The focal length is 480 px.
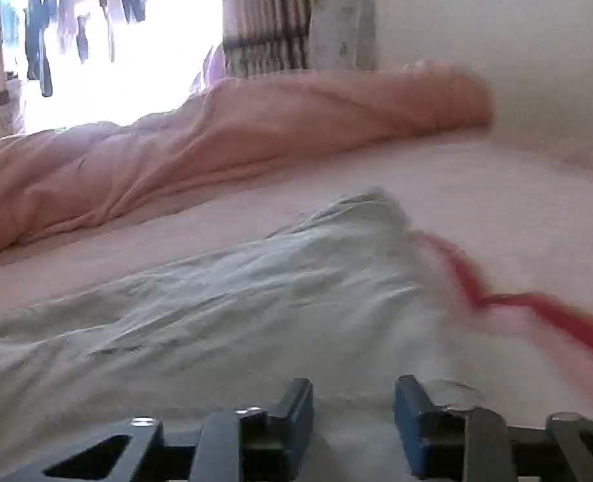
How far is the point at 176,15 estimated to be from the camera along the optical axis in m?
3.022

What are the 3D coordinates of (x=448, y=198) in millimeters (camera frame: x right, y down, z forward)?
(157, -45, 487)

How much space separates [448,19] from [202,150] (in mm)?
1530

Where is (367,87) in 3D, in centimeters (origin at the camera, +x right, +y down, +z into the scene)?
(13.4, -30.5, 92.0)

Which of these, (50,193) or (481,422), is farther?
(50,193)

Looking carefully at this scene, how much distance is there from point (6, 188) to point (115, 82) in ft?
8.703

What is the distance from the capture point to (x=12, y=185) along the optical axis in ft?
2.351

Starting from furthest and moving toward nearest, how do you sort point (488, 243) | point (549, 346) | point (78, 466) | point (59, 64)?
point (59, 64) > point (488, 243) > point (549, 346) > point (78, 466)

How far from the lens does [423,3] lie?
200.0 cm

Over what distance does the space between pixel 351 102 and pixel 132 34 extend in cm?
271.0

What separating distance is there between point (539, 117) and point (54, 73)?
2.962 metres

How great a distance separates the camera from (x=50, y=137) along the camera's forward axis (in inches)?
30.69

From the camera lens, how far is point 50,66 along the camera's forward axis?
2.882 metres

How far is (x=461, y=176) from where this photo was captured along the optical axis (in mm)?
556

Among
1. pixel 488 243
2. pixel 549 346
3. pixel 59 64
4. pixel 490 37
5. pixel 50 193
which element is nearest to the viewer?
pixel 549 346

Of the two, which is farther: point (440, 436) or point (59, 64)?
point (59, 64)

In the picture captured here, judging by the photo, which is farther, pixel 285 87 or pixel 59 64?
pixel 59 64

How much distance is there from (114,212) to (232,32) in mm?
2197

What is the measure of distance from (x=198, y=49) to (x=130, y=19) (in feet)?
1.809

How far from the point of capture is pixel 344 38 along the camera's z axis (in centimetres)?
260.1

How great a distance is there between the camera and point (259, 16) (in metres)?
2.659

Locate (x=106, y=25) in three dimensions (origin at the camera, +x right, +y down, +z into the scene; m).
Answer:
(-1.336, -1.483, 2.933)

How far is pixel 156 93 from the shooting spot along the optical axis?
3114 millimetres
